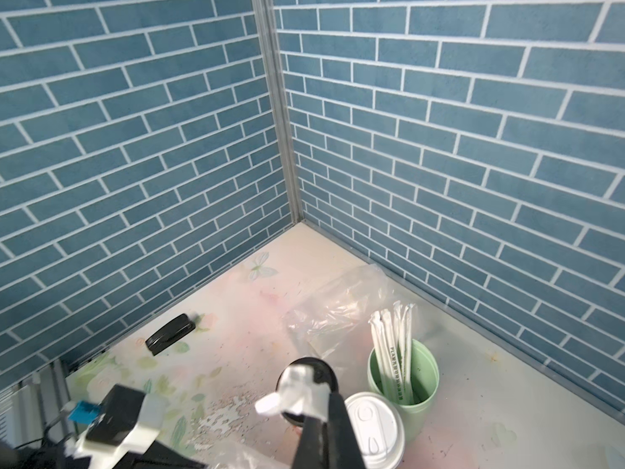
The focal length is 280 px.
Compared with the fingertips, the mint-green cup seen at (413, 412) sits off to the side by thirteen centimetres to the right.
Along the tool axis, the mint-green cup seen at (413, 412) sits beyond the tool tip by twenty centimetres.
